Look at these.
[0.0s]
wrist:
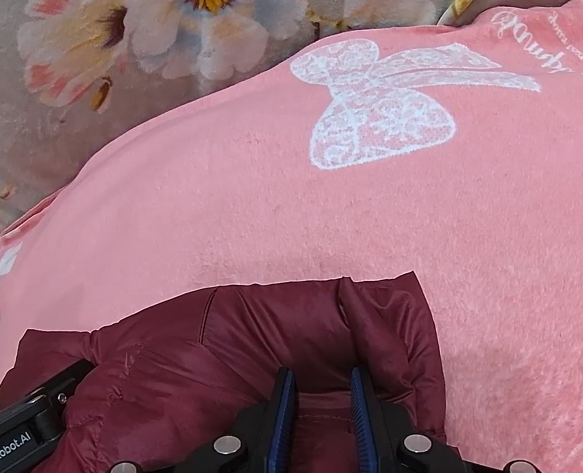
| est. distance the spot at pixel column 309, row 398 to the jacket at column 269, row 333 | 1 in. |
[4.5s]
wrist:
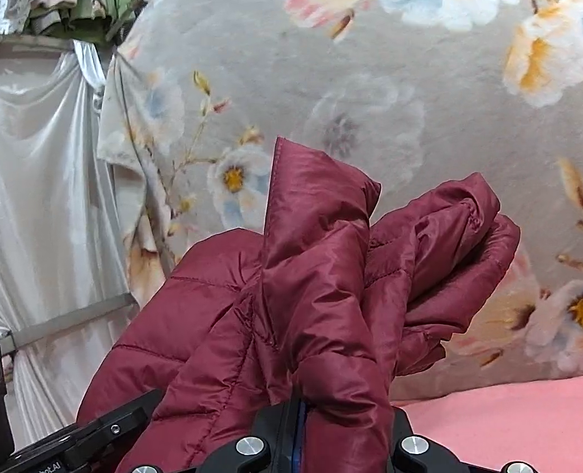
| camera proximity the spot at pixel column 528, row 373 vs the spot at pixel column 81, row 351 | The spot at pixel column 528, row 373. |
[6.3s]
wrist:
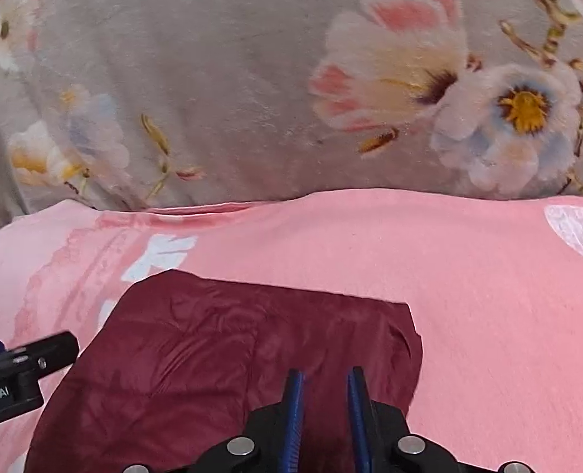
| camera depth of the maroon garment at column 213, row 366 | 8 in. |
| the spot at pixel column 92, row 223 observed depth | 20 in. |
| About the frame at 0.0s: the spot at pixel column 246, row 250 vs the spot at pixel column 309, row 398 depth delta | 4 in. |
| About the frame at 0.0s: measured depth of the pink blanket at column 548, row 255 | 5 in. |
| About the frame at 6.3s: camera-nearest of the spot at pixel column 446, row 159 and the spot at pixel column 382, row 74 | The spot at pixel column 382, row 74. |
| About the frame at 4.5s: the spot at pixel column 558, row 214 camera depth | 15 in. |
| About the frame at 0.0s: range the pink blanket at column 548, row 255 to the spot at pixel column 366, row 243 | 3 in. |
